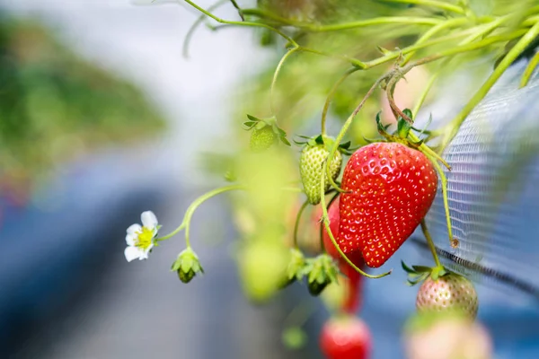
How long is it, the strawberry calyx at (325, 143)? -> 0.025 meters
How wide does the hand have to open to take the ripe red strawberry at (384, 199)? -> 0.034 meters
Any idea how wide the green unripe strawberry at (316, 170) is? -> 0.016 meters
